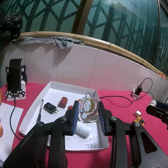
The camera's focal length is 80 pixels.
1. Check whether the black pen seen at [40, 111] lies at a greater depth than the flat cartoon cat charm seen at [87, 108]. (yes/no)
yes
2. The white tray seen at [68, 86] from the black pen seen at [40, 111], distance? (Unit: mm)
roughly 197 millimeters
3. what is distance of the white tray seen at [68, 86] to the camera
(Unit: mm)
roughly 406 millimeters
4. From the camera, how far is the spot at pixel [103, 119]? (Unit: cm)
roughly 7.8 centimeters
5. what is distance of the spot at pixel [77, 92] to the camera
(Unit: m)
roughly 0.418 meters
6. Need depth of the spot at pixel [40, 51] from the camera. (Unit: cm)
roughly 33.0 centimeters
